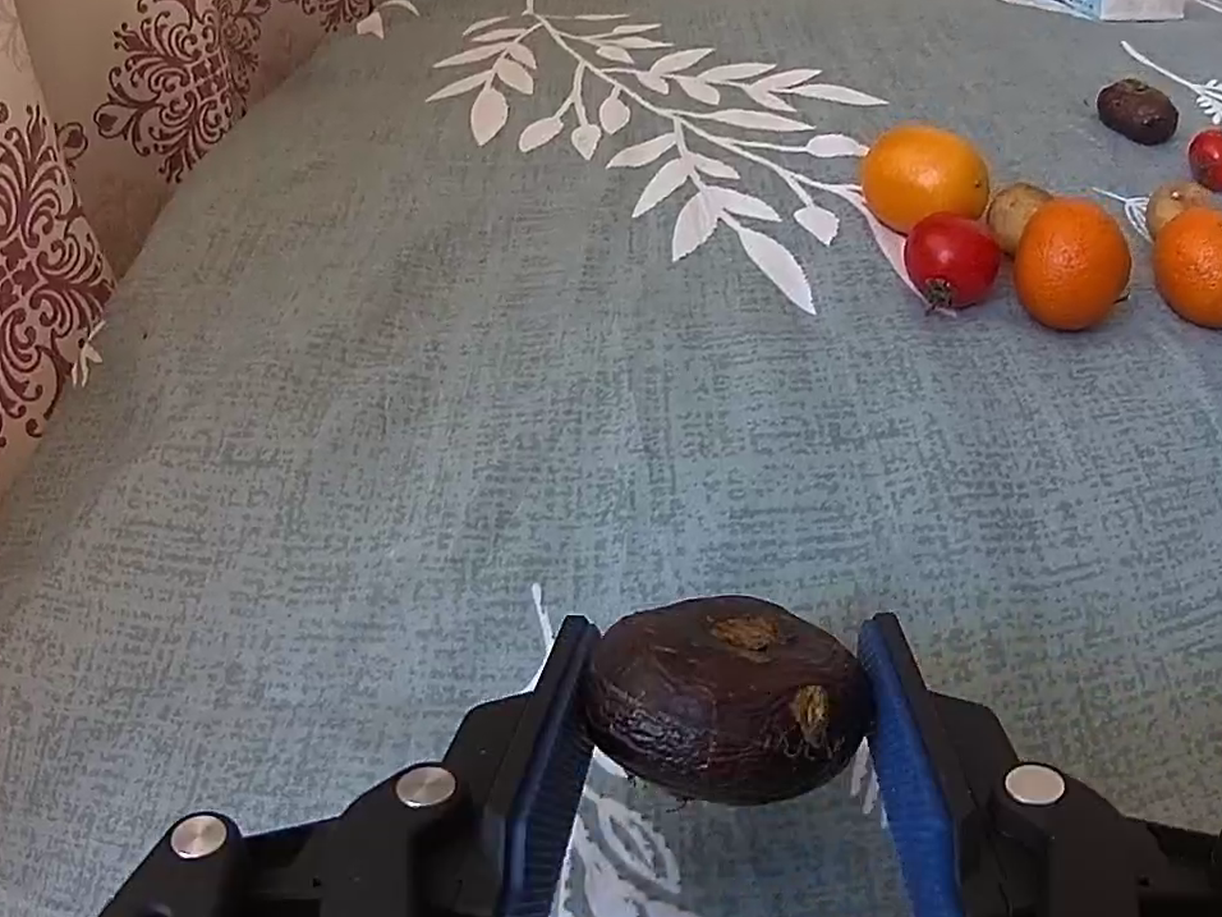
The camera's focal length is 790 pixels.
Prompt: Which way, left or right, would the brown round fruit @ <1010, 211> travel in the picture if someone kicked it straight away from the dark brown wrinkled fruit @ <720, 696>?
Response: right

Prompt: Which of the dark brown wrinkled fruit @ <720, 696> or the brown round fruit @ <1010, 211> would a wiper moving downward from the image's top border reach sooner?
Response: the brown round fruit

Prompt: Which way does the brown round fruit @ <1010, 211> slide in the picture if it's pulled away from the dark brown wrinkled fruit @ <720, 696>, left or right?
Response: right

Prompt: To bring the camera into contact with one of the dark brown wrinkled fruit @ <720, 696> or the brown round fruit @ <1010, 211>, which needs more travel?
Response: the brown round fruit

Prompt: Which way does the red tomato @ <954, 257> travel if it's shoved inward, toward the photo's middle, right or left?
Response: left

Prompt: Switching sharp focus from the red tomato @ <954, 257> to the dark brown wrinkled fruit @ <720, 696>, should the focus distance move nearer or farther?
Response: nearer

